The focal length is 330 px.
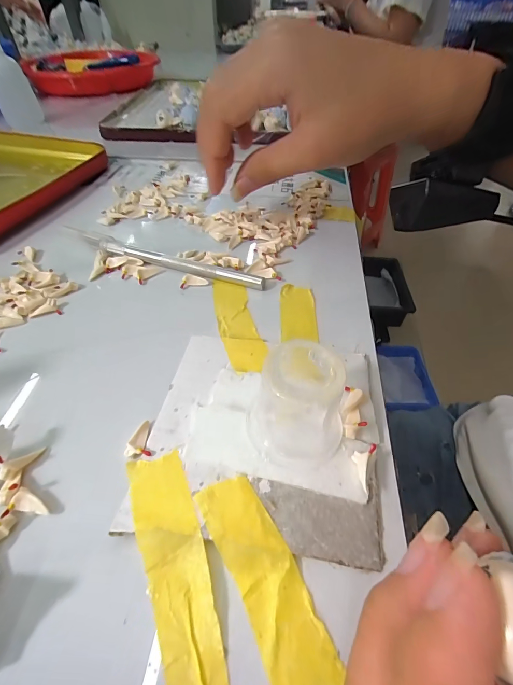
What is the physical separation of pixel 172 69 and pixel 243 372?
115.3 cm

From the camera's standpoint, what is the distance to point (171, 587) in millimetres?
100

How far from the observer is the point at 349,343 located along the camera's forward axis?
0.172m

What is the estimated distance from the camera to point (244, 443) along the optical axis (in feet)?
0.417

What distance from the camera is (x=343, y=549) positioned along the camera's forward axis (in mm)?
106

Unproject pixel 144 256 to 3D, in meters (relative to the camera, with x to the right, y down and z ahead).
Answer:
(-0.073, -0.055, 0.218)

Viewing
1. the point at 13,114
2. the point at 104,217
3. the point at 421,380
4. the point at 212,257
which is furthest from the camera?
the point at 421,380

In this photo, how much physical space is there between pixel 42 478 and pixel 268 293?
0.144 meters

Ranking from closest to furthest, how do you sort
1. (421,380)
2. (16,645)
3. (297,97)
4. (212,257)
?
(16,645) < (297,97) < (212,257) < (421,380)

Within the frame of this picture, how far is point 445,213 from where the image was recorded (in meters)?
0.227

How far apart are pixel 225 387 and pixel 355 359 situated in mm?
65

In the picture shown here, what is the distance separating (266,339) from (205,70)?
3.514 feet

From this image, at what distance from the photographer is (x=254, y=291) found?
201 millimetres

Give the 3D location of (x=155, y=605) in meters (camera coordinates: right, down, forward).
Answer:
(-0.031, 0.081, 0.098)

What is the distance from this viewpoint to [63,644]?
0.300 ft

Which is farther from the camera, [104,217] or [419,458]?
[419,458]

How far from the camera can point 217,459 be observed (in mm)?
124

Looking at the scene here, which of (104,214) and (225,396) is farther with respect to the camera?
(104,214)

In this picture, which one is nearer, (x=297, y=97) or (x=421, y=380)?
(x=297, y=97)

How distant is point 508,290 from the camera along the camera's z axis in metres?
1.454

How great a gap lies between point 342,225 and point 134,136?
273mm

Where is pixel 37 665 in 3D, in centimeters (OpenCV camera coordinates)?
(-6.1, 9.0, 8.8)

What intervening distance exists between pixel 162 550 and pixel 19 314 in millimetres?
153
